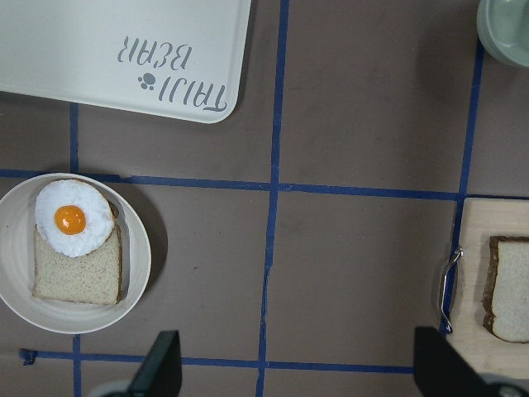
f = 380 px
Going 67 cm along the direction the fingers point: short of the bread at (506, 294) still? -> Nope.
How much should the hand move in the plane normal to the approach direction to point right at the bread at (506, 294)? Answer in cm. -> Right 28.6 cm; down 9.6 cm.
